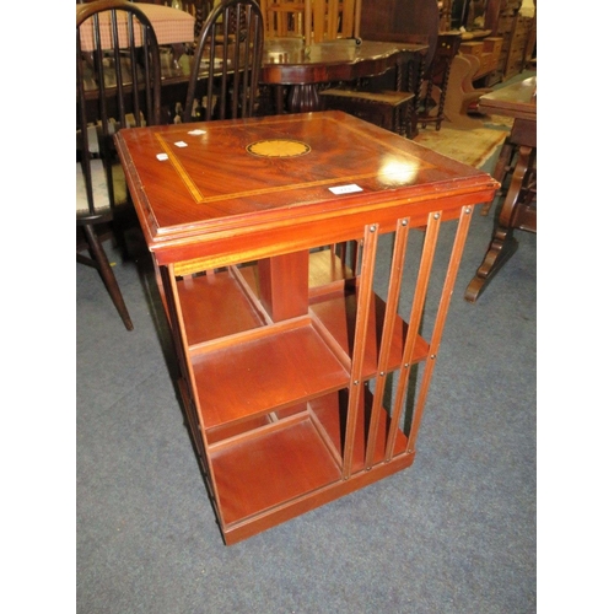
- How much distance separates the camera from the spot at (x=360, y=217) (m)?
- 0.97 m.
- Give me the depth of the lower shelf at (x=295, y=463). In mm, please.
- 1367 mm.
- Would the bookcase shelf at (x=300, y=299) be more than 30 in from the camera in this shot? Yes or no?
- Yes.
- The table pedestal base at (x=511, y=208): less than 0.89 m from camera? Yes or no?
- No.
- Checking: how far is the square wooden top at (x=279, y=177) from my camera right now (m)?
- 1.02 m.
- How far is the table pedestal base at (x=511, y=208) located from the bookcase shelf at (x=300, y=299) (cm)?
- 105 cm.
